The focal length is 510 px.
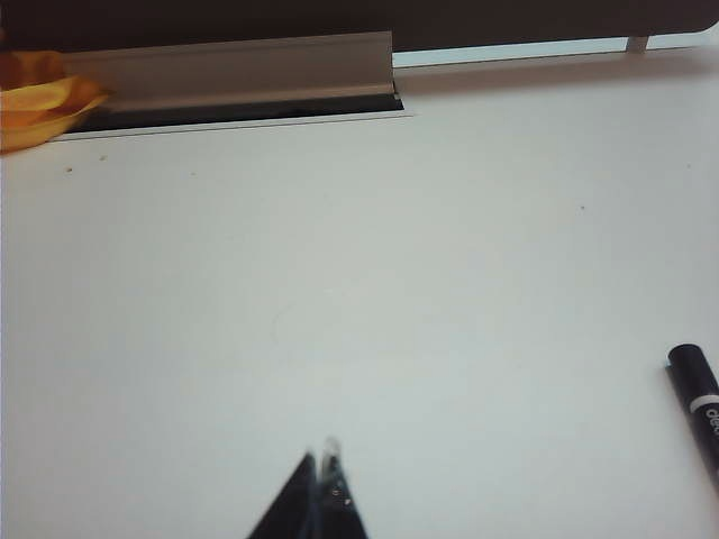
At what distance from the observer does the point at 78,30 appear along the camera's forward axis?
1.847 ft

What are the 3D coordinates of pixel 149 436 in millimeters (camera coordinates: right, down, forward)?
(-101, 77, 237)

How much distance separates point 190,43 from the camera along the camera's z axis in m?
0.581

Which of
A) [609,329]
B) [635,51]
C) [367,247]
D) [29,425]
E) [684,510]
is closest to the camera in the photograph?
[684,510]

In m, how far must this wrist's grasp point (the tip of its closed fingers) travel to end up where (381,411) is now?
0.150

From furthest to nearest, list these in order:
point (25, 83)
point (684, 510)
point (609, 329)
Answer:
point (25, 83)
point (609, 329)
point (684, 510)

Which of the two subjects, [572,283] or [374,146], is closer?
[572,283]

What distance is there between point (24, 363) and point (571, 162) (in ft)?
1.356

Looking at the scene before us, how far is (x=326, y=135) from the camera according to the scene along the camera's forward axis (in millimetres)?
500

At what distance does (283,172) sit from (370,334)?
0.215m

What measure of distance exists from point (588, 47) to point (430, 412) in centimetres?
61.5

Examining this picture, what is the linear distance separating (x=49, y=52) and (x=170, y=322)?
451mm

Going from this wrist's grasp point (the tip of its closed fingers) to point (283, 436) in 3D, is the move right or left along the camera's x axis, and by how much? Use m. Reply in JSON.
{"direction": "left", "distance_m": 0.030}

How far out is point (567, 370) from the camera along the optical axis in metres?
0.256

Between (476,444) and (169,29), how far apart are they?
1.837 ft

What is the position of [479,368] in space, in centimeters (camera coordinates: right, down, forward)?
(5.6, 5.0, 25.9)

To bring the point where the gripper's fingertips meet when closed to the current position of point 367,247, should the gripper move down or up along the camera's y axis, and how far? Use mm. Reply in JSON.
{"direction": "up", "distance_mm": 54}

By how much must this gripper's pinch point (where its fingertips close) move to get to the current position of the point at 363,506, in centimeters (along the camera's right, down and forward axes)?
(0.7, 5.7, 11.1)

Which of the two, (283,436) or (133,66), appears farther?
(133,66)

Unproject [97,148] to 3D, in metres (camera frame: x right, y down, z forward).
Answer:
(-0.265, -0.119, 0.500)

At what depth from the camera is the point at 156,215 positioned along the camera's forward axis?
39.5cm

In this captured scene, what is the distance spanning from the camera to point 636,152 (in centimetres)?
44.0

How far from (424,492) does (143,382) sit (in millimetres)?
152

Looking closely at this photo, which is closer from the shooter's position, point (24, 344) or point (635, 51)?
point (24, 344)

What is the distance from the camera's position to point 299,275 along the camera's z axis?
1.073 ft

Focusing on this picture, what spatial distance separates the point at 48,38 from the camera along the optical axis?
0.564 meters

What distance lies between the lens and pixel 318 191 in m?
0.412
